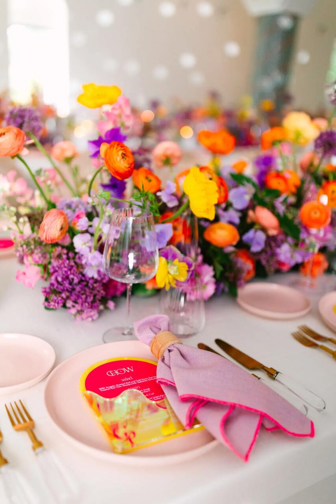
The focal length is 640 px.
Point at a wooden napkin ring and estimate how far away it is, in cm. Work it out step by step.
Location: (162, 343)
Endpoints: (152, 352), (174, 334)
Apparent size = sqrt((174 - 152)^2 + (352 - 334)^2) = 28 px
Real size ≈ 4.1 cm
Depth = focal length * real size / apparent size = 640 * 4.1 / 28 = 93.7 cm
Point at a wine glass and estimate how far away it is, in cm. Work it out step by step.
Location: (130, 256)
Endpoints: (118, 340), (136, 207)
Apparent size = sqrt((136 - 118)^2 + (340 - 207)^2) = 134 px
Real size ≈ 19.7 cm
Depth = focal length * real size / apparent size = 640 * 19.7 / 134 = 94.1 cm
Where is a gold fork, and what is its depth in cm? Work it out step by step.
Location: (23, 424)
Endpoints: (10, 403), (39, 447)
Apparent size = sqrt((39 - 10)^2 + (447 - 403)^2) = 53 px
Real size ≈ 6.7 cm
Depth = focal length * real size / apparent size = 640 * 6.7 / 53 = 80.9 cm
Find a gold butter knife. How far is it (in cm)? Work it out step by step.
Location: (273, 375)
Endpoints: (215, 340), (325, 406)
Apparent size = sqrt((325 - 215)^2 + (406 - 340)^2) = 128 px
Real size ≈ 18.7 cm
Depth = focal length * real size / apparent size = 640 * 18.7 / 128 = 93.5 cm
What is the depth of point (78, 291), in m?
1.060
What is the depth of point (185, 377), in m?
0.823
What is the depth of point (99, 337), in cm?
103.3
